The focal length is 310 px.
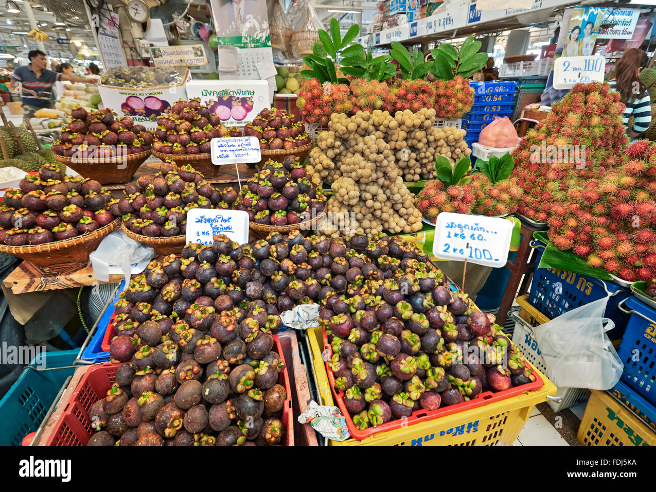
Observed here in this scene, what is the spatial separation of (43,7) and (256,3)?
115 inches

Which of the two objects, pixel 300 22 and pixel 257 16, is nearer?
pixel 257 16

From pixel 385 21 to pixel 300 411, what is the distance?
6872 mm

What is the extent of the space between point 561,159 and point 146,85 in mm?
4122

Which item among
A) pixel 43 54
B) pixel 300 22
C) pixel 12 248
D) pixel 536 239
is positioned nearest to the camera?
pixel 12 248

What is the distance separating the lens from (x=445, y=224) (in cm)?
153

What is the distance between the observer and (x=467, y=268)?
2442mm

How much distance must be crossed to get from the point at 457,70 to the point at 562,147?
1142 millimetres

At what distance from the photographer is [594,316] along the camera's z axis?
1.54 m

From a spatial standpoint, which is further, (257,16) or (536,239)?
(257,16)

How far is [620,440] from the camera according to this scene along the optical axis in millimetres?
1508

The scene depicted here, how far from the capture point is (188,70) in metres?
3.85

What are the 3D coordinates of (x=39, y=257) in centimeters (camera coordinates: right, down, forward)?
(-157, 6, 168)

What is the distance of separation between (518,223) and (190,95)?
358 centimetres

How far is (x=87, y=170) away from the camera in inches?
85.2

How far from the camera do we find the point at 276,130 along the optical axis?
100 inches

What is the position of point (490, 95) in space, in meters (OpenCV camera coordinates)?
(1.80, -1.66, 3.41)

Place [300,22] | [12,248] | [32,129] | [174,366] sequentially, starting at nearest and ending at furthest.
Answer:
[174,366]
[12,248]
[32,129]
[300,22]

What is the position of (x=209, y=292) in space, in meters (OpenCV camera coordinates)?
(-0.52, 0.20, 1.35)

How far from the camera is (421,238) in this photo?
207 centimetres

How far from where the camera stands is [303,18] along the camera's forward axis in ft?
17.0

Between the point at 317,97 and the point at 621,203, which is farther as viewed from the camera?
the point at 317,97

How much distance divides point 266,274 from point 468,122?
10.4ft
